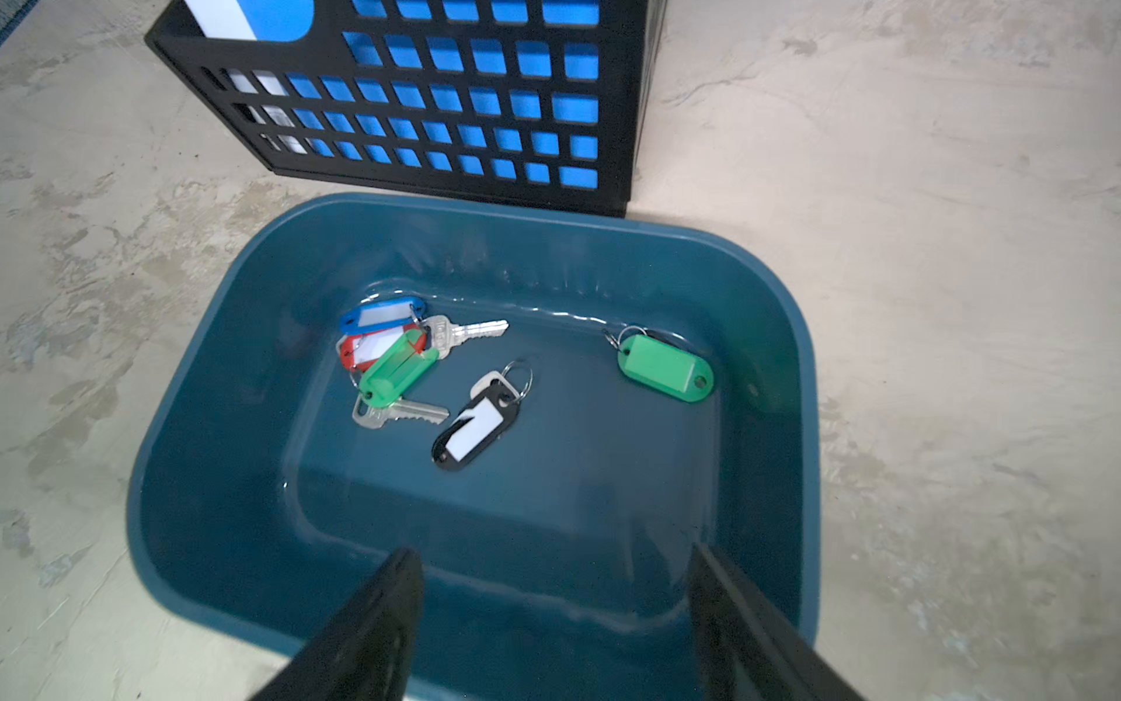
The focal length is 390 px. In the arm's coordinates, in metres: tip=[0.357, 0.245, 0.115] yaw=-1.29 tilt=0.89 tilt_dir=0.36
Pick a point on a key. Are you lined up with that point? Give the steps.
Key: pixel (403, 410)
Where the gripper would land, going straight down: (575, 556)
Offset right in the image ≈ -0.094 m
Offset up in the image ≈ 0.065 m
Image right, in the arm's axes = (cos(yaw), sin(yaw)) = (cos(-1.29), sin(-1.29)) = (0.277, -0.961)
Image up, in the arm's axes = (-sin(yaw), cos(yaw)) = (0.961, 0.277)
Move = offset right · image right + offset up · image up = -0.094 · (0.277, -0.961) + 0.065 · (0.961, 0.277) = (0.036, 0.108) m
New position = tip + move = (0.357, 0.245) + (0.036, 0.108) = (0.393, 0.353) m
Distance to move = √(0.036² + 0.108²) = 0.114 m
Lined up (within 0.02 m)? 0.114 ≥ 0.02, so no
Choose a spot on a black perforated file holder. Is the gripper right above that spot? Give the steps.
Black perforated file holder: pixel (492, 108)
Where the gripper would land, going straight down: (575, 556)
Offset right in the image ≈ -0.035 m
Offset up in the image ≈ 0.191 m
Image right, in the arm's axes = (cos(yaw), sin(yaw)) = (cos(-1.29), sin(-1.29)) = (0.277, -0.961)
Image up, in the arm's axes = (-sin(yaw), cos(yaw)) = (0.961, 0.277)
Move = offset right · image right + offset up · image up = -0.035 · (0.277, -0.961) + 0.191 · (0.961, 0.277) = (0.174, 0.087) m
New position = tip + move = (0.357, 0.245) + (0.174, 0.087) = (0.531, 0.332) m
Distance to move = √(0.174² + 0.087²) = 0.195 m
Lined up (within 0.02 m)? 0.195 ≥ 0.02, so no
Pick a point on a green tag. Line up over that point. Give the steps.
Green tag: pixel (655, 363)
Where the gripper would land, going straight down: (575, 556)
Offset right in the image ≈ 0.043 m
Offset up in the image ≈ 0.084 m
Image right, in the arm's axes = (cos(yaw), sin(yaw)) = (cos(-1.29), sin(-1.29)) = (0.277, -0.961)
Image up, in the arm's axes = (-sin(yaw), cos(yaw)) = (0.961, 0.277)
Move = offset right · image right + offset up · image up = 0.043 · (0.277, -0.961) + 0.084 · (0.961, 0.277) = (0.093, -0.018) m
New position = tip + move = (0.357, 0.245) + (0.093, -0.018) = (0.450, 0.227) m
Distance to move = √(0.093² + (-0.018)²) = 0.095 m
Already lined up (within 0.02 m)? 0.095 ≥ 0.02, so no
